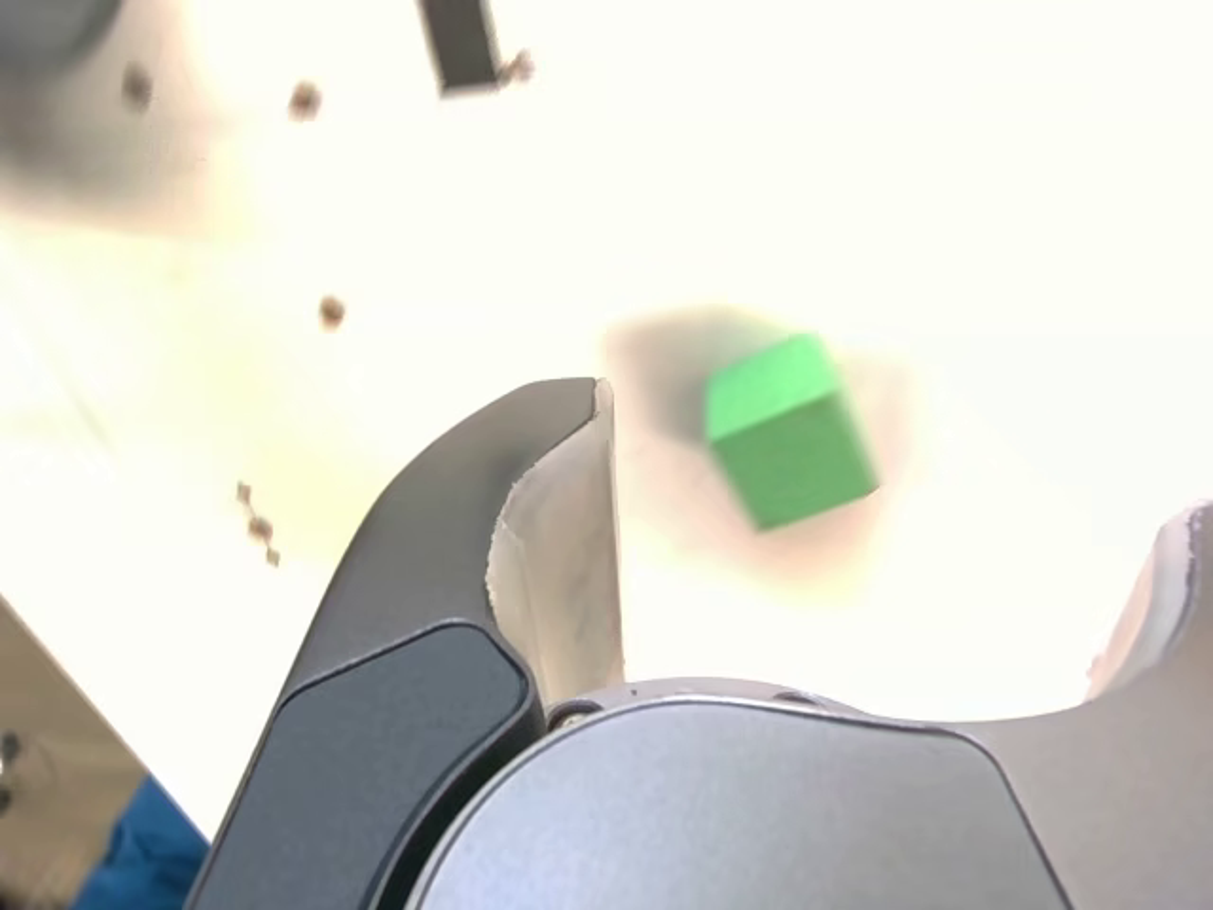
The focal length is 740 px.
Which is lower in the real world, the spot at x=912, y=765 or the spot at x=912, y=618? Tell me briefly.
Of the spot at x=912, y=765 and the spot at x=912, y=618, the spot at x=912, y=618 is lower.
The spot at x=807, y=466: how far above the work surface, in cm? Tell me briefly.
Relative to the work surface, the height of the spot at x=807, y=466 is 4.1 cm.
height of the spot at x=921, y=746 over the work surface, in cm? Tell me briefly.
Relative to the work surface, the height of the spot at x=921, y=746 is 18.9 cm.
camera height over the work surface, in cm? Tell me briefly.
The lens's height over the work surface is 22.4 cm.
